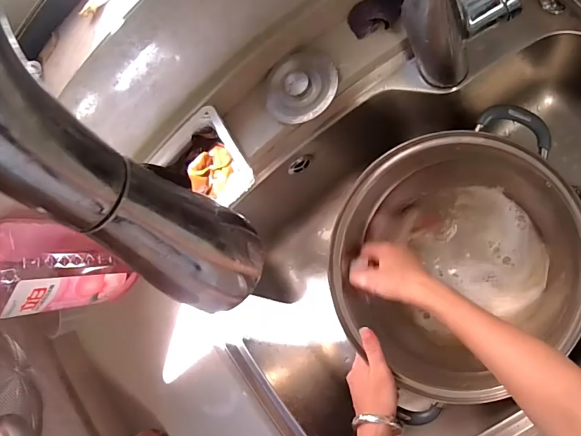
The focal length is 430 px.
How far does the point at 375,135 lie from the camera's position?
0.564 metres

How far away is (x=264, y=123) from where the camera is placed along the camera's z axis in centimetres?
48.4

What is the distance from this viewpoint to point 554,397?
258 millimetres

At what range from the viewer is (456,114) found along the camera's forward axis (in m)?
0.512

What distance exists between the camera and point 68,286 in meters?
0.433

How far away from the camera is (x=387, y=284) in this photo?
0.453m

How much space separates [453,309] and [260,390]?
248mm

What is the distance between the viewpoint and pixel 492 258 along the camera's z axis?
554mm

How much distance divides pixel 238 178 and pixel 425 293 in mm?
227

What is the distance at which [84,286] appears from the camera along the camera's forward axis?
46.8 centimetres

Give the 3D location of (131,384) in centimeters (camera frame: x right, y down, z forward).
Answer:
(-23.7, 21.9, 55.2)

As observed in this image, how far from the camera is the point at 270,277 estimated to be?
65.1cm

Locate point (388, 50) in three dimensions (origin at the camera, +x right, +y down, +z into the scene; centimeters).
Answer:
(9.5, -18.5, 43.6)

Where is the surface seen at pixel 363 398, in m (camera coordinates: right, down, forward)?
(0.077, 0.198, 0.442)

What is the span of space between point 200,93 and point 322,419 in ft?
1.370
